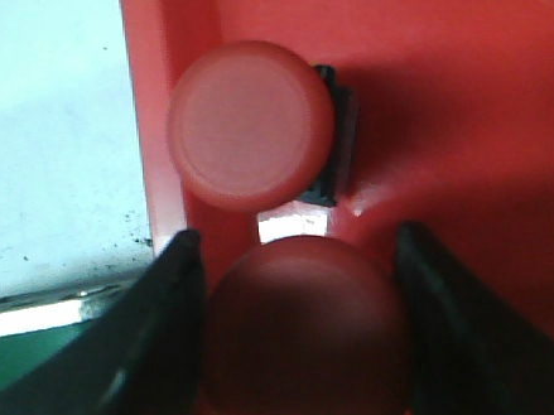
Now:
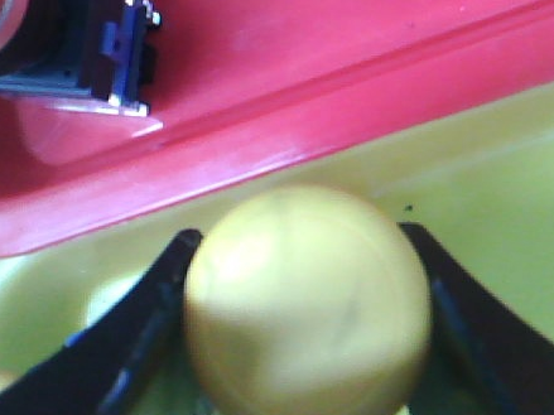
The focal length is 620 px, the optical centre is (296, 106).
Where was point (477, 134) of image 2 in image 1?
out of view
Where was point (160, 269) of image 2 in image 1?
on the gripper
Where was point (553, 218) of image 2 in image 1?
out of view
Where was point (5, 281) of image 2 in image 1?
out of view
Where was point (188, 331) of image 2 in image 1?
on the gripper
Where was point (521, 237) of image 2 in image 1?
out of view
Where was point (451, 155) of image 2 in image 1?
out of view
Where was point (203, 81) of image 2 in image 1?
hidden
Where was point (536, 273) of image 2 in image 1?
out of view
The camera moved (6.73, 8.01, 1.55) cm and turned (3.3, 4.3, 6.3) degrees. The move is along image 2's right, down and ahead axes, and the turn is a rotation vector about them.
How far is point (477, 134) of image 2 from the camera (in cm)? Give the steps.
In image 1: out of view, so can't triangulate
Depth by eye: about 15.9 cm
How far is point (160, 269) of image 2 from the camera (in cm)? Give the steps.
In image 1: it moves with the camera, so can't triangulate
Depth by eye: about 9.6 cm
